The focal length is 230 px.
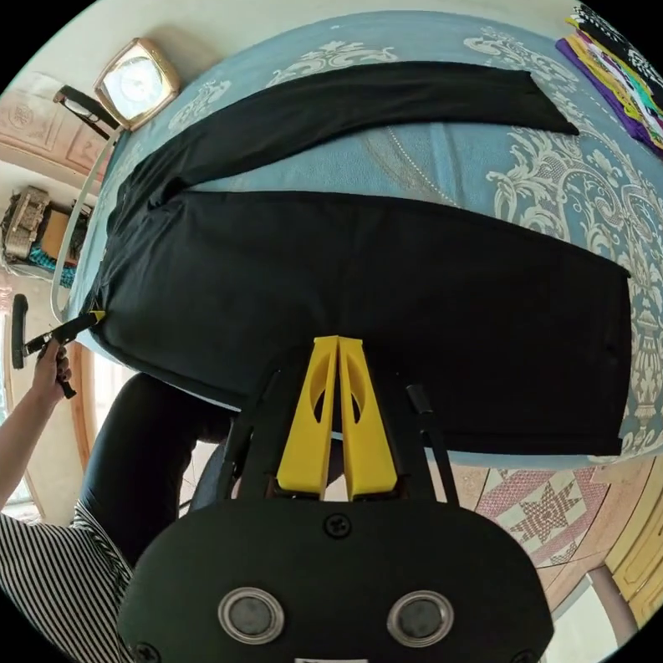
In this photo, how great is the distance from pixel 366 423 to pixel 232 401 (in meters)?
0.133

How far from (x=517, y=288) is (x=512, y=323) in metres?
0.022

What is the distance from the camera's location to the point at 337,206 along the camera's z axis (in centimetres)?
15.9

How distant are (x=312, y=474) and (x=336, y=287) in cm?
11.6

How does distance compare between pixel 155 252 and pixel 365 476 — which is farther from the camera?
pixel 155 252

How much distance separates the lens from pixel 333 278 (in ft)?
0.500

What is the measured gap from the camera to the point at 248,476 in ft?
0.184

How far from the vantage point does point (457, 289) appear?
0.126 metres

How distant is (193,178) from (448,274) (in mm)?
294

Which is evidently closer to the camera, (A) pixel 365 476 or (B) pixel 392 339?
(A) pixel 365 476

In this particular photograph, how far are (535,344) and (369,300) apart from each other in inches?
4.15

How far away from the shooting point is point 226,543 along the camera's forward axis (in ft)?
0.119

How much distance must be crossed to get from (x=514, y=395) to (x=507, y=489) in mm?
578

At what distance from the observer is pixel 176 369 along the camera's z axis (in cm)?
19.6

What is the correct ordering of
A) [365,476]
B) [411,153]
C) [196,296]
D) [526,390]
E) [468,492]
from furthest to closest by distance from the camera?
[468,492] → [196,296] → [411,153] → [526,390] → [365,476]

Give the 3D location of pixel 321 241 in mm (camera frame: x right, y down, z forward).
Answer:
(-7, -64, 159)

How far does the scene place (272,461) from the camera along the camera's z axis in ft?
0.200

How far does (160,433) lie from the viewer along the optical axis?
0.762 feet

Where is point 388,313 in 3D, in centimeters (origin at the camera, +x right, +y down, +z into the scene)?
(3.4, -1.1, 13.7)

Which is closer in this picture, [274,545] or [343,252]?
[274,545]

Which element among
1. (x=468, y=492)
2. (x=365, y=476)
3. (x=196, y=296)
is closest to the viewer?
(x=365, y=476)

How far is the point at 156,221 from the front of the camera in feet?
0.806

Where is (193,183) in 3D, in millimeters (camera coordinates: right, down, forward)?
(-167, -180, 225)
